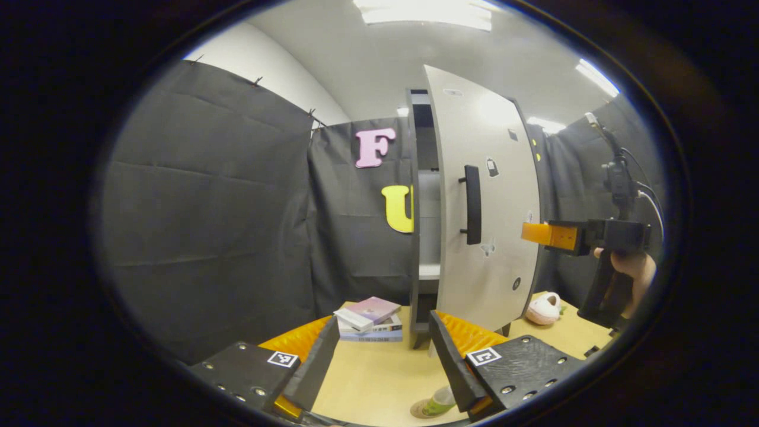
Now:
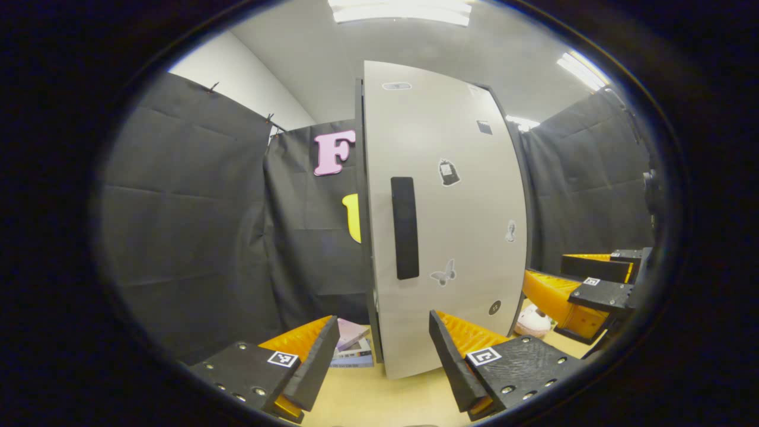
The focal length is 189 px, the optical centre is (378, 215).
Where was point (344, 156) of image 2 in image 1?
[383, 152]
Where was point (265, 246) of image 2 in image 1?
[308, 229]
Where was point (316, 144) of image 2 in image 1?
[357, 139]
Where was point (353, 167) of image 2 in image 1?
[392, 161]
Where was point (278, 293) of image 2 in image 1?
[315, 274]
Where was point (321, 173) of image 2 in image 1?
[362, 165]
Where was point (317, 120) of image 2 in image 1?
[352, 117]
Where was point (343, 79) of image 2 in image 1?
[376, 77]
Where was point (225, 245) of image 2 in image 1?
[271, 226]
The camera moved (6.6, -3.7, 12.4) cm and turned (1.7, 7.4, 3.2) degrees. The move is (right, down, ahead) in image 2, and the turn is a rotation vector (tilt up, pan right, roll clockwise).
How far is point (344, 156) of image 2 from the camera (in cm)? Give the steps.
Same point in image 1: (383, 152)
Lens distortion: too large to triangulate
Estimated depth ≈ 107.6 cm
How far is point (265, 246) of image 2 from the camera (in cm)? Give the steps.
Same point in image 1: (308, 229)
Lens distortion: too large to triangulate
Estimated depth ≈ 91.3 cm
